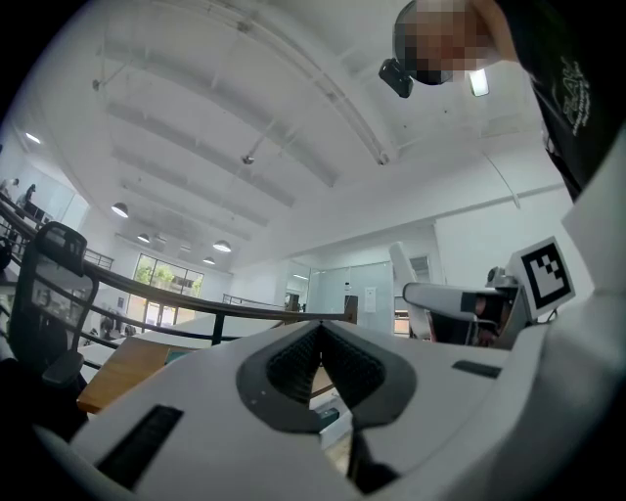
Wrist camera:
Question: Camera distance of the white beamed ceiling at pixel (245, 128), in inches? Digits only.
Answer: 84.8

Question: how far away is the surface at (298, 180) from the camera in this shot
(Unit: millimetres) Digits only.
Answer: 3421

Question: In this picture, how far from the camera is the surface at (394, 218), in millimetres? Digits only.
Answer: 1993

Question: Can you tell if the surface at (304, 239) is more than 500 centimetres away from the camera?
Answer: No

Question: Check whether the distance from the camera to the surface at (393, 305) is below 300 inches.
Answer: Yes

